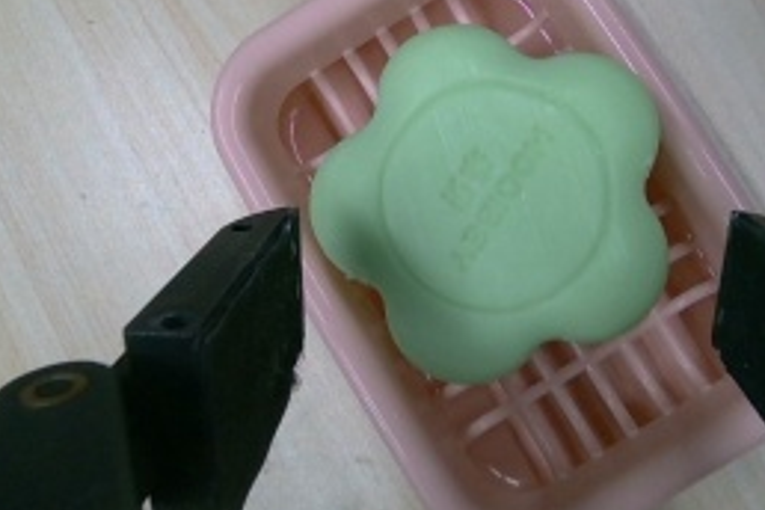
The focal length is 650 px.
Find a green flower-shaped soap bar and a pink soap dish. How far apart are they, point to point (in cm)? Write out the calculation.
Green flower-shaped soap bar: at (481, 212), depth ~ 10.9 cm
Pink soap dish: at (550, 452), depth ~ 14.4 cm
Gap in the image plane ~ 5.7 cm
Depth gap = 14.4 - 10.9 = 3.5 cm
Total distance = sqrt(gap in the image plane**2 + depth gap**2) = sqrt(5.7**2 + 3.5**2) = 6.7 cm
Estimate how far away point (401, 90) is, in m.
0.114
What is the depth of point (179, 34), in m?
0.171
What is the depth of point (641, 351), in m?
0.143
